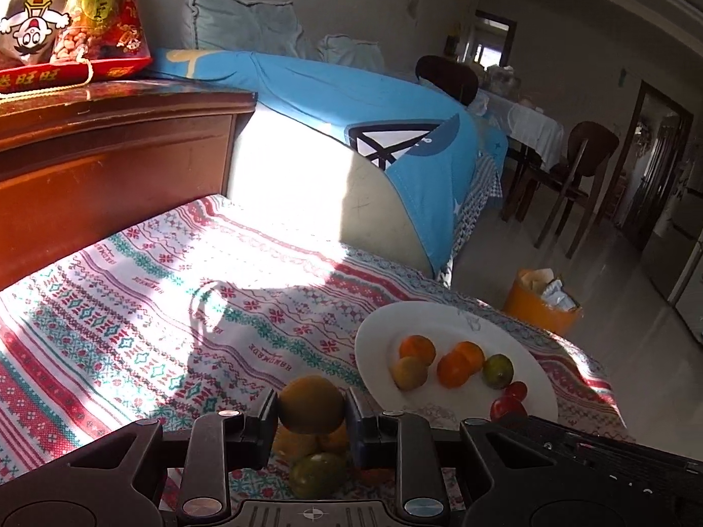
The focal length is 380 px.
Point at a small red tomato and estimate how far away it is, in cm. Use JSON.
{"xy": [517, 389], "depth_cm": 30.0}
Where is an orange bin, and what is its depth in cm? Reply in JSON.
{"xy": [522, 305], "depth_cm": 77.2}
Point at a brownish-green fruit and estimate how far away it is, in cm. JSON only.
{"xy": [312, 405], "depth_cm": 13.9}
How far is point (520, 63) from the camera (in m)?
3.281
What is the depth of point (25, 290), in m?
0.267
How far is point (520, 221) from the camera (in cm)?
223.5
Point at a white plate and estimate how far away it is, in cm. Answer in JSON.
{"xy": [446, 325], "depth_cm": 38.5}
